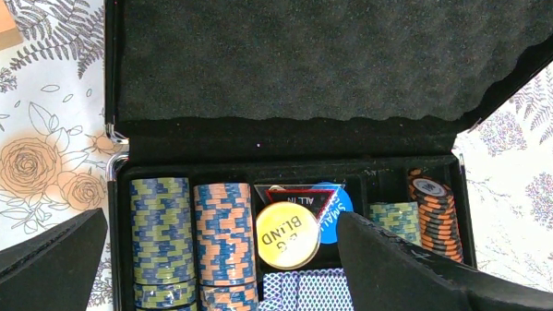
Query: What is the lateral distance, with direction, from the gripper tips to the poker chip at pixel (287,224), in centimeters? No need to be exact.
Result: 5 cm right
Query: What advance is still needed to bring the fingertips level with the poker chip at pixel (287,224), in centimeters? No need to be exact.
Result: 8 cm
